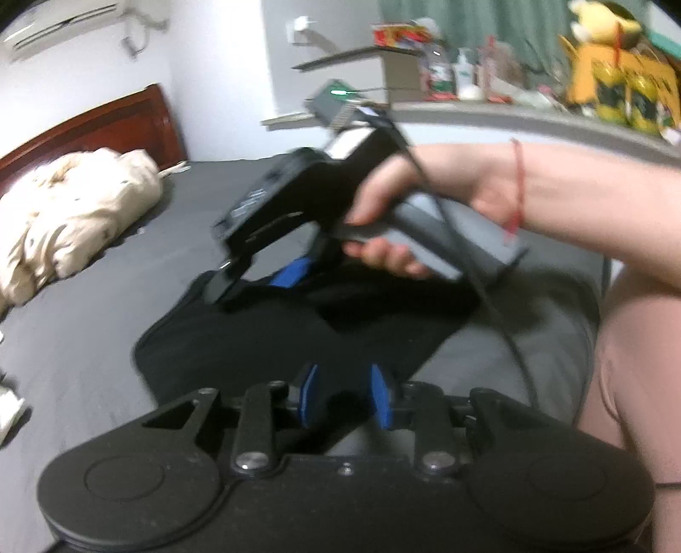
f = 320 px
* **pixel x=194, y=446 range from camera:** 2.4 inches
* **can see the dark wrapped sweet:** NO
